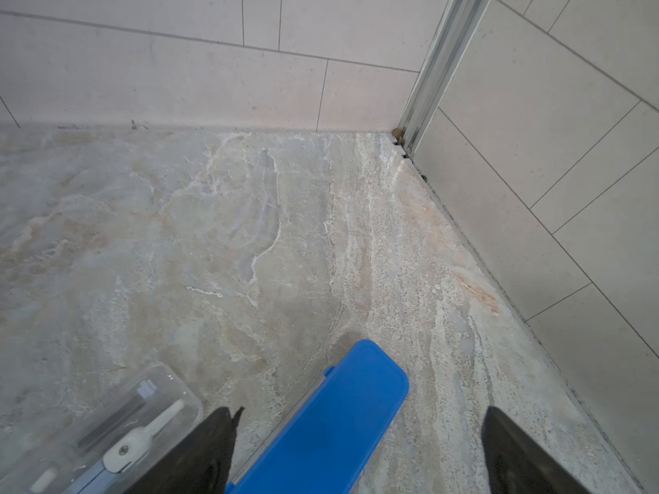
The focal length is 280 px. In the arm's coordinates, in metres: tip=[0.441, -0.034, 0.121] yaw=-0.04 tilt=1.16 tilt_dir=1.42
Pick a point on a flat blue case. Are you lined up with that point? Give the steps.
Flat blue case: pixel (333, 423)
Going straight down, the gripper lands at: (318, 449)
Offset right in the image: about 0.008 m
Offset up in the image: about 0.013 m
Image right, in the arm's axes = (cos(yaw), sin(yaw)) = (cos(-0.04), sin(-0.04)) = (0.999, -0.040)
Image up, in the arm's axes = (-sin(yaw), cos(yaw)) = (0.040, 0.999)
Move = offset right * image right + offset up * image up = 0.008 * (0.999, -0.040) + 0.013 * (0.040, 0.999) = (0.009, 0.013) m
New position = tip + move = (0.441, -0.034) + (0.009, 0.013) = (0.450, -0.021) m
Distance to move = sqrt(0.009^2 + 0.013^2) = 0.016 m
Lined up (within 0.02 m)? 0.016 < 0.02, so yes
